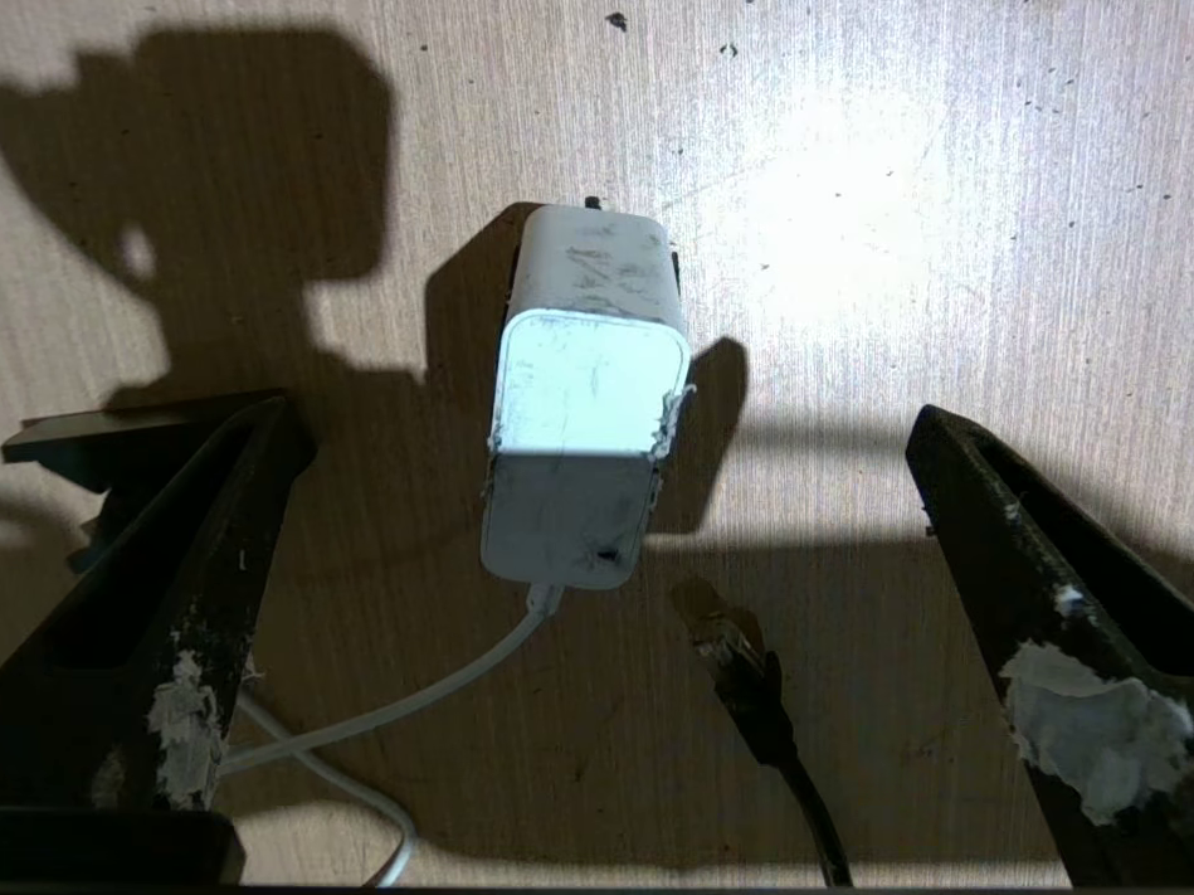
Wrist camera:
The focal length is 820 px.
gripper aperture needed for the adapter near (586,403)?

~3.0 centimeters.

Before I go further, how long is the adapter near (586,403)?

~7.4 centimeters.

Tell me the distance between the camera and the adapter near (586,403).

~13.3 centimeters.

